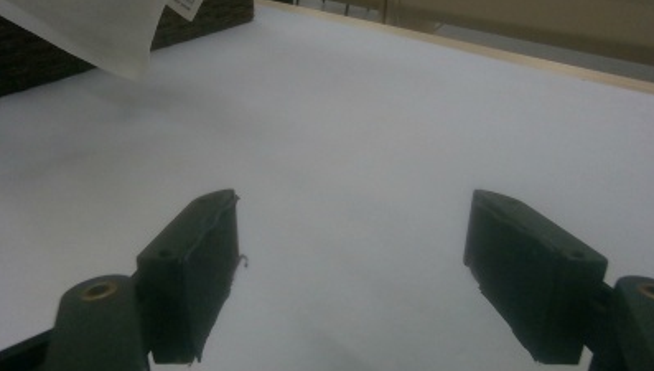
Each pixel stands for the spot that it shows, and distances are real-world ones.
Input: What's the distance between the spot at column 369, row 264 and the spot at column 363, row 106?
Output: 17 centimeters.
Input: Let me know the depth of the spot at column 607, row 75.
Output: 40 centimeters.
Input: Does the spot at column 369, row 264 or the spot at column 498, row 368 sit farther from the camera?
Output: The spot at column 369, row 264.
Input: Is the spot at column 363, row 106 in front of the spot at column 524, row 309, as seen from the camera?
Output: No.
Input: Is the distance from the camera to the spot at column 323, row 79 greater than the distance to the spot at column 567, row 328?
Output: Yes.
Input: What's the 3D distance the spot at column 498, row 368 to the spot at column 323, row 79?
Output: 28 centimeters.
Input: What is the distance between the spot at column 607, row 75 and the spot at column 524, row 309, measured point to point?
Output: 44 centimeters.
